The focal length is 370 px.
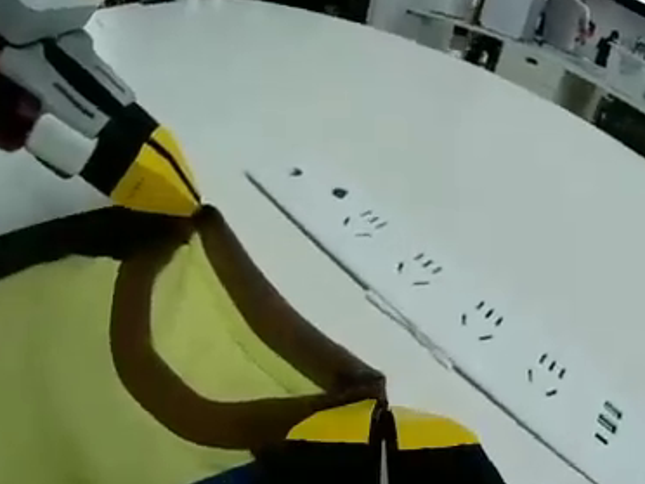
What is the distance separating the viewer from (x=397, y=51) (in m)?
0.627

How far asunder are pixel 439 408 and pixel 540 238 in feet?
0.512

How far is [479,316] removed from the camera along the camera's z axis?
16.7cm

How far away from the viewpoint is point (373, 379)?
0.434 feet

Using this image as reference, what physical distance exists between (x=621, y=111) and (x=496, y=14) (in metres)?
1.236

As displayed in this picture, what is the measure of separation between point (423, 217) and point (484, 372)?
11.0 centimetres

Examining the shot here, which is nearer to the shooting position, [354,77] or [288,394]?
[288,394]

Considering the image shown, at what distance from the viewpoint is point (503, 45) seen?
64.25 inches

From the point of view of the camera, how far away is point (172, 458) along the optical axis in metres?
0.103

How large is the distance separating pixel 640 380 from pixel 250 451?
200 mm

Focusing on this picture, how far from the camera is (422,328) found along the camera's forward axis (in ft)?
0.524

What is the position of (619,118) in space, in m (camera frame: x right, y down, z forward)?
(2.108, -0.927, 1.906)

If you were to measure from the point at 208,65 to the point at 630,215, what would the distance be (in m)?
0.535

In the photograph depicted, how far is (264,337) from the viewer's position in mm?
148

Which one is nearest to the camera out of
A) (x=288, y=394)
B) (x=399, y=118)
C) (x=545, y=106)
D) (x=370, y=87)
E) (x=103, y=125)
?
(x=288, y=394)

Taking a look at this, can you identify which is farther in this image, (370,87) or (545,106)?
(545,106)

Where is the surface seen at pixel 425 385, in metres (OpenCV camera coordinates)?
(0.040, 0.059, 0.138)

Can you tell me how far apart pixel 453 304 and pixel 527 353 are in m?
0.045

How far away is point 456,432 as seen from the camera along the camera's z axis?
0.269 ft

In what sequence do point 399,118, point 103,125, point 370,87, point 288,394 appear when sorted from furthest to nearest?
point 370,87 → point 399,118 → point 103,125 → point 288,394

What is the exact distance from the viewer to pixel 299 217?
8.31 inches

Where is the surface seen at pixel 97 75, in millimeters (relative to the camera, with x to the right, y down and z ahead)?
(-126, -88, 157)

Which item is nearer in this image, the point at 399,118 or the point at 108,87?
the point at 108,87
